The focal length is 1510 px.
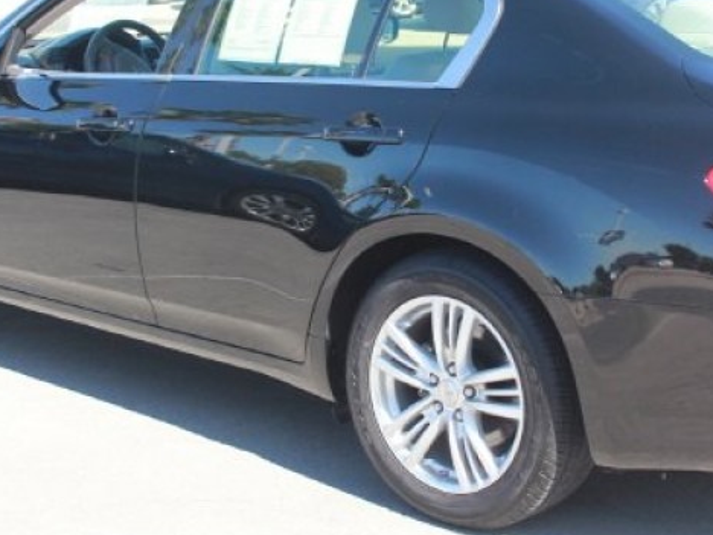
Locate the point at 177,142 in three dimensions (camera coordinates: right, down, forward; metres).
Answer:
(-0.56, -0.39, 4.76)

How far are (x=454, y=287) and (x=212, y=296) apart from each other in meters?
1.00

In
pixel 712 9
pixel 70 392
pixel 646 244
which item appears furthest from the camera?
pixel 70 392

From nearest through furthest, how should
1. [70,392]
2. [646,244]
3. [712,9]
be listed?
[646,244]
[712,9]
[70,392]

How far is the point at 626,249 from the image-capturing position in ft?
12.2

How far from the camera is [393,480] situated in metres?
4.35

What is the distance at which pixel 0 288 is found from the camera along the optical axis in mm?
5601

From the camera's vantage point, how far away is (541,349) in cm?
391

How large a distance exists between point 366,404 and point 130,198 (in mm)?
1122

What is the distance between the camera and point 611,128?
3838 mm

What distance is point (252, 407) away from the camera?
5315 mm

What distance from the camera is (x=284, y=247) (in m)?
4.48

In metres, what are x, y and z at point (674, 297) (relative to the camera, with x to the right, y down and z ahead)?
(0.78, 0.08, 3.67)

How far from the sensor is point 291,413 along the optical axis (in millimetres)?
5254

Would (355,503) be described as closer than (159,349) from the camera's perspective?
Yes

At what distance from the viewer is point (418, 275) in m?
4.14

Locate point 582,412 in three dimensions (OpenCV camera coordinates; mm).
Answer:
(583, 373, 3874)

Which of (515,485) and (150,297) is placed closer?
(515,485)

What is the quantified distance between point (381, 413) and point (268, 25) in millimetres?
1291

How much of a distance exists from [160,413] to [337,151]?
1389mm

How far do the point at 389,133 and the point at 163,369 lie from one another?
1.90m

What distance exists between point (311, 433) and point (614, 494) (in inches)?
42.9

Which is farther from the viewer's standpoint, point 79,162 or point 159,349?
point 159,349
